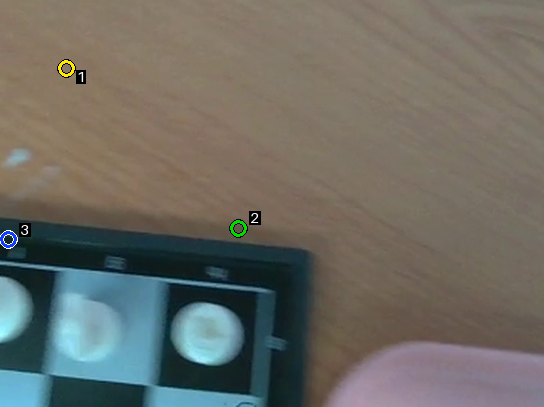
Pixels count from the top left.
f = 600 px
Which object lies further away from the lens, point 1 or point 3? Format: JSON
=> {"estimate": "point 1"}
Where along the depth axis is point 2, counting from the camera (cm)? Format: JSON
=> {"estimate_cm": 20.8}
